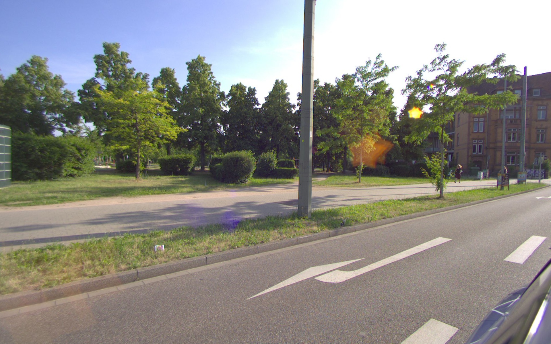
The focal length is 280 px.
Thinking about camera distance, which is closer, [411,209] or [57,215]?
[57,215]

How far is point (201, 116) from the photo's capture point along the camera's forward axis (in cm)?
3350

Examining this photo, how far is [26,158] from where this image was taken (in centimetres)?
1626

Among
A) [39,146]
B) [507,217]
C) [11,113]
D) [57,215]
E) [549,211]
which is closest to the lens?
[57,215]

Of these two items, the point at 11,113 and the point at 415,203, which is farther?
the point at 11,113

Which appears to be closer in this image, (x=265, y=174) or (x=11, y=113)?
(x=265, y=174)

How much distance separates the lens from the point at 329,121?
37.7 metres

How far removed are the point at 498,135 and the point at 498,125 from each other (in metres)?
1.61

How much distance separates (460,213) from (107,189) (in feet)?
46.2

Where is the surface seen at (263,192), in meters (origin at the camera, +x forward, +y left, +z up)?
(13.49, 0.40, -1.08)

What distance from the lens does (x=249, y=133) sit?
113ft

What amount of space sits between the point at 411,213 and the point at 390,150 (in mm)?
32678

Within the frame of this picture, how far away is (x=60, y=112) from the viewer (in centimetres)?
3462

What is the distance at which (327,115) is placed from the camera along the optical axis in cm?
3764

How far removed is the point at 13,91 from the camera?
30263mm

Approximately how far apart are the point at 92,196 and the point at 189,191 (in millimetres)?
3893

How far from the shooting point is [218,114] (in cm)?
3219

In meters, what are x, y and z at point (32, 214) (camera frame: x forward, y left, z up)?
(7.10, 5.97, -1.10)

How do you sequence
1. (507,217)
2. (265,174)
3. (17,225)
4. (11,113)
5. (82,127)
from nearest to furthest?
1. (17,225)
2. (507,217)
3. (265,174)
4. (11,113)
5. (82,127)

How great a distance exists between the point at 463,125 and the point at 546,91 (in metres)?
12.2

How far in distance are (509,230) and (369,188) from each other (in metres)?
9.38

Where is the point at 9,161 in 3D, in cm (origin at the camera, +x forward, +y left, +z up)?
(1305, 1204, 31)

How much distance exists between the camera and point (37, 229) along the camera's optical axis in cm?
580
